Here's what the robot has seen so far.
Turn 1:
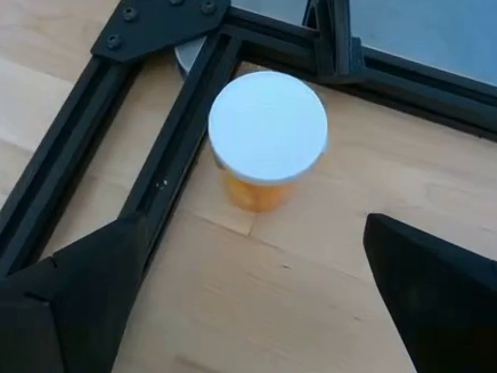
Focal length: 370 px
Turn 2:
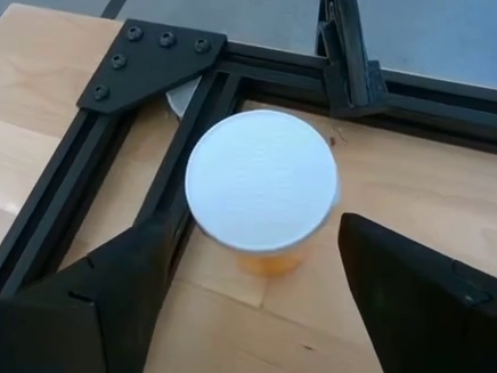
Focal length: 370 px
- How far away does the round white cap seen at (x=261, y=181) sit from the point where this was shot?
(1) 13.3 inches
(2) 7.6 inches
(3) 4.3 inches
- (3)
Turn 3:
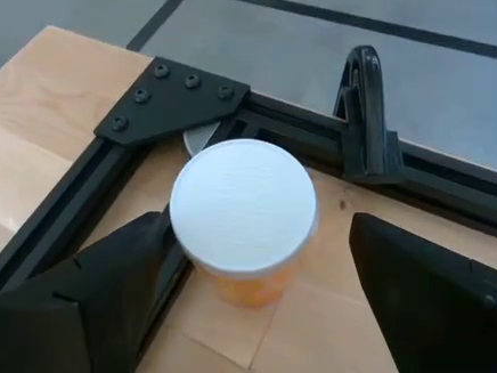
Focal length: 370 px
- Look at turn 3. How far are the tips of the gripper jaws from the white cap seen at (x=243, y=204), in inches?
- 0.4 inches
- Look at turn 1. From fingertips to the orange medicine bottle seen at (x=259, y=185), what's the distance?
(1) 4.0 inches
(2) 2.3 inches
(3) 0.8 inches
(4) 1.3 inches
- (4)
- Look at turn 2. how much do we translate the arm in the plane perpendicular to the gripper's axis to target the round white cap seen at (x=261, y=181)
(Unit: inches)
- 0.1 inches right, then 0.6 inches up
